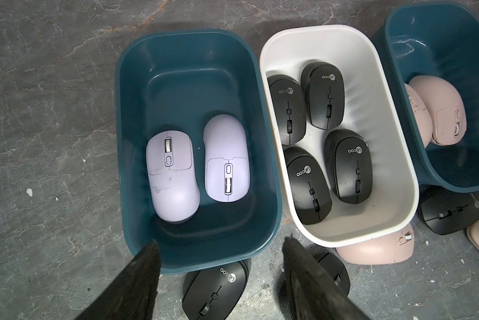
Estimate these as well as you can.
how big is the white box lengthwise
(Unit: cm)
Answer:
25.1cm or so.
